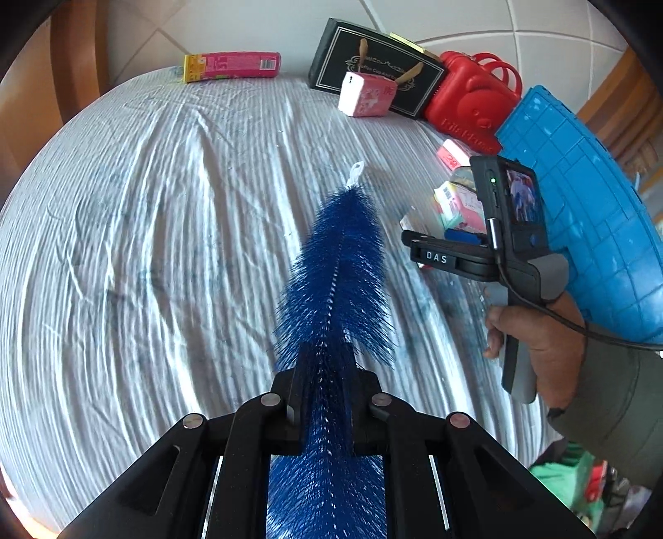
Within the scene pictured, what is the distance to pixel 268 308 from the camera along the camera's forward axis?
227mm

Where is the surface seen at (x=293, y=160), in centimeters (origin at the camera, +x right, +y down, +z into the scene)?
(-4.7, -17.0, 32.1)

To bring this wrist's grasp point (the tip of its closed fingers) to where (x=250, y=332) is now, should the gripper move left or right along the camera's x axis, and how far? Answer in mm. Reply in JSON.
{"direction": "left", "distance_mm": 66}

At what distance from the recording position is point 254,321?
0.715 feet

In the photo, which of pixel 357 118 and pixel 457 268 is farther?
pixel 357 118

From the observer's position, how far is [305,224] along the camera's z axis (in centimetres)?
27.9

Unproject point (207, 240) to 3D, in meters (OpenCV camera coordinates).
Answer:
(-0.120, -0.043, 0.235)

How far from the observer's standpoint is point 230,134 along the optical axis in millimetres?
313

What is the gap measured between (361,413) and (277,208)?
248 millimetres

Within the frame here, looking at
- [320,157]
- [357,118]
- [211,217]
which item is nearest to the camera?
[211,217]

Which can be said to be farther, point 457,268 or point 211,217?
point 211,217

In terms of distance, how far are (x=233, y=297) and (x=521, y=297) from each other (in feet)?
0.779

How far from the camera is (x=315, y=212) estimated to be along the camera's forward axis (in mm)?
292

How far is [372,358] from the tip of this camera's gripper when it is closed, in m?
0.120

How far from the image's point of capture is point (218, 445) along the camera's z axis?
0.064m

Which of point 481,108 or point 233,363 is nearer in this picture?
point 233,363

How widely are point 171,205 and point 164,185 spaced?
36mm

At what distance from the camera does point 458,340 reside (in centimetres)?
27.9

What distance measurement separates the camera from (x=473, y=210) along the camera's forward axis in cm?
33.6

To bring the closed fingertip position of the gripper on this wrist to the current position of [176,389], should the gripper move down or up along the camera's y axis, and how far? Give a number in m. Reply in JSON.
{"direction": "down", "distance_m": 0.052}

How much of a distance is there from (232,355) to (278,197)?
0.605 feet

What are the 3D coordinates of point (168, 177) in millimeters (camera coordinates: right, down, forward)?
(-196, -130, 250)

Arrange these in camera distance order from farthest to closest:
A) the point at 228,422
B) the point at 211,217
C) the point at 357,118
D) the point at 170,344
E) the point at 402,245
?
the point at 357,118, the point at 402,245, the point at 211,217, the point at 170,344, the point at 228,422

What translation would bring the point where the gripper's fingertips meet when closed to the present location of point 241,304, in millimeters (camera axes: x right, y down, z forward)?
(-77, -16, 89)

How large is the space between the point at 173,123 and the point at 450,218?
1.512 ft

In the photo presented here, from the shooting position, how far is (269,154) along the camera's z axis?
0.314 metres

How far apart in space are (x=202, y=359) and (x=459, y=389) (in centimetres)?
27.2
